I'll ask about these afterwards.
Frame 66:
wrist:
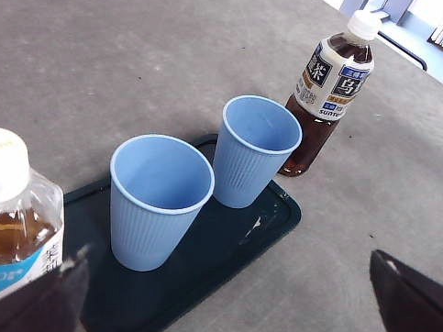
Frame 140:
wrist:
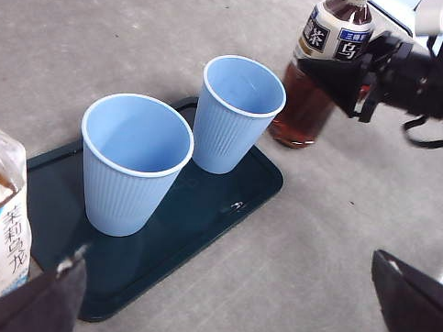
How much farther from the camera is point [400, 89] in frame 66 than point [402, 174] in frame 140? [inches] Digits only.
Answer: 9.0
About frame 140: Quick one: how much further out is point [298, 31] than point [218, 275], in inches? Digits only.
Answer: 13.6
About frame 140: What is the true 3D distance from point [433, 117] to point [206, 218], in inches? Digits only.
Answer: 9.6
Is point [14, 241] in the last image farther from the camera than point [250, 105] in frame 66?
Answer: No.
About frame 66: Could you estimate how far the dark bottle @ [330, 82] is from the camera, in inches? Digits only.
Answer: 17.3
